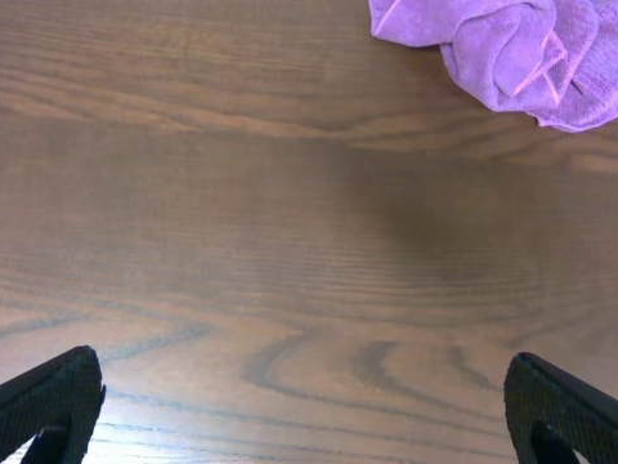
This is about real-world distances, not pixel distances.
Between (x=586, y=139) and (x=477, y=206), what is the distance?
14.9cm

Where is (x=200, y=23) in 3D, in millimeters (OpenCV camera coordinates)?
(-112, -213, 423)

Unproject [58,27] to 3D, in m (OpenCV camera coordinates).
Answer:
(-0.249, -0.203, 0.405)

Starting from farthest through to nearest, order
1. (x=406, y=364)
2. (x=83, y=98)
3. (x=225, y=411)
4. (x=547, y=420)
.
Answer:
(x=83, y=98) > (x=406, y=364) > (x=225, y=411) > (x=547, y=420)

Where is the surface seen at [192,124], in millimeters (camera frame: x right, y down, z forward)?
(-110, -102, 392)

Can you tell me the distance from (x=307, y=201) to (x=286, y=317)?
10.6 cm

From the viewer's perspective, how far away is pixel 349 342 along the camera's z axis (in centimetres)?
35.5

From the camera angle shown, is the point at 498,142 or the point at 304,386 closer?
the point at 304,386

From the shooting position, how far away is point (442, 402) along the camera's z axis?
350 millimetres

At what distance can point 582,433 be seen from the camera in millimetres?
71

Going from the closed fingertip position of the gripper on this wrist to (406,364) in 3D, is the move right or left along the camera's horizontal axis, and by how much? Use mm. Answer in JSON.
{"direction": "right", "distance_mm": 85}

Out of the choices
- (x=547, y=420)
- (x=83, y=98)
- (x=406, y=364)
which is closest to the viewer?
(x=547, y=420)

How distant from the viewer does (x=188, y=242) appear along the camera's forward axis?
0.363m

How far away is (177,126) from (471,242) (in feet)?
0.972

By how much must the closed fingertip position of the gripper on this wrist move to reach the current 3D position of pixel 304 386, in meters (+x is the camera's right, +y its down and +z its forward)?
(-0.001, 0.091, 0.247)

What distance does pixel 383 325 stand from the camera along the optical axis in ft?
1.187

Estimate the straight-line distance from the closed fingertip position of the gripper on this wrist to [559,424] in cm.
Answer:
5.1

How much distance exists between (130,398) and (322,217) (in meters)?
0.218

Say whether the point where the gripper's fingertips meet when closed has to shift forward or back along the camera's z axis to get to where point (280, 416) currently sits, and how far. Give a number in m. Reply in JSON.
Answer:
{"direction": "forward", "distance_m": 0.239}

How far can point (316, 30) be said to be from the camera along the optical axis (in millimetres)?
436

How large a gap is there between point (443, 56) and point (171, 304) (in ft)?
1.184

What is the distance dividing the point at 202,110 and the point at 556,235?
35.9 cm

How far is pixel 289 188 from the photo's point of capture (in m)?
0.386

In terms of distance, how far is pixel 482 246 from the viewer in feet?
1.281

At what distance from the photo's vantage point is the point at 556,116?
42.4 cm

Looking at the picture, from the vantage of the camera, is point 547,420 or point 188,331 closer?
point 547,420

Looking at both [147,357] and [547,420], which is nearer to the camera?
[547,420]
